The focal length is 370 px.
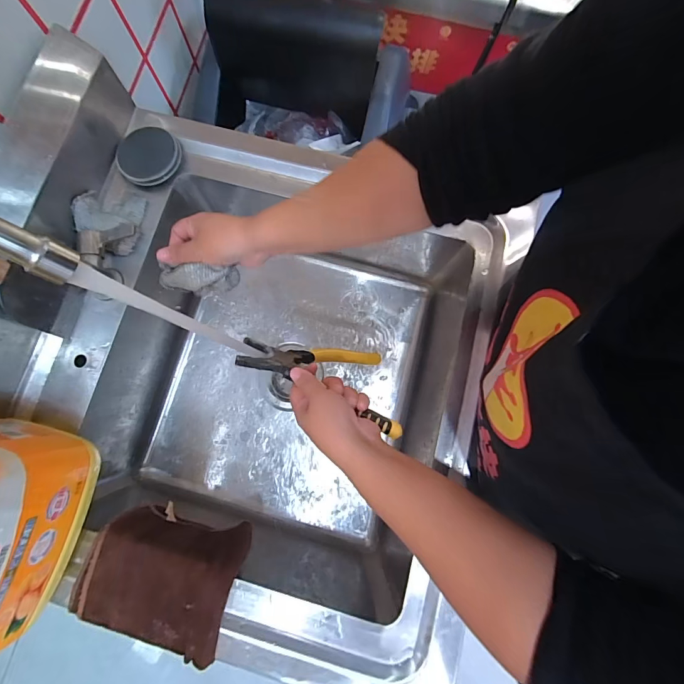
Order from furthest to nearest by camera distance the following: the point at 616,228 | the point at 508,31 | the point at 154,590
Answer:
the point at 508,31 → the point at 154,590 → the point at 616,228

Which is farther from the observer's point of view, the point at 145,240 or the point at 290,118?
the point at 290,118

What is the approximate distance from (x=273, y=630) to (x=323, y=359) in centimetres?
29.2

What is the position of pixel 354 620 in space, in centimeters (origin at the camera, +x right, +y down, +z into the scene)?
(1.1, 29.2, 41.7)

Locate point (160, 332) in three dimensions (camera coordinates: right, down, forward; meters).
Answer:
(-0.291, -0.018, 0.576)

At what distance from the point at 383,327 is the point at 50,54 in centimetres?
57.1

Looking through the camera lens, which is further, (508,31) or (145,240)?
(508,31)

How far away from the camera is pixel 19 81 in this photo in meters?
0.357

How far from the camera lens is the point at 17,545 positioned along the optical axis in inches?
12.13

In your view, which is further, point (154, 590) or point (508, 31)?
point (508, 31)

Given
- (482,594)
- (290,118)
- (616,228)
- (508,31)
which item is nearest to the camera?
(616,228)

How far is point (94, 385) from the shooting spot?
1.455 feet

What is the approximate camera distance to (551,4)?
54.7cm

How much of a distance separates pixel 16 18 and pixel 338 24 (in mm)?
386

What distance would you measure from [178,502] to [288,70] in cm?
71.3

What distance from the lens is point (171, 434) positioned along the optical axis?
62.4cm

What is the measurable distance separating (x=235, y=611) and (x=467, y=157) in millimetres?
492

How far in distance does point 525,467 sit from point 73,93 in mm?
593

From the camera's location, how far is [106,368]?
459 mm

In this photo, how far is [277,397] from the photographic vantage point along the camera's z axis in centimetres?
64.4

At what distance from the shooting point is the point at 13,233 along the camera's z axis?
0.186 meters

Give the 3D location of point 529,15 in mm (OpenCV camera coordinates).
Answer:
(279, -492, 538)

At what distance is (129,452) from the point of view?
22.97 inches
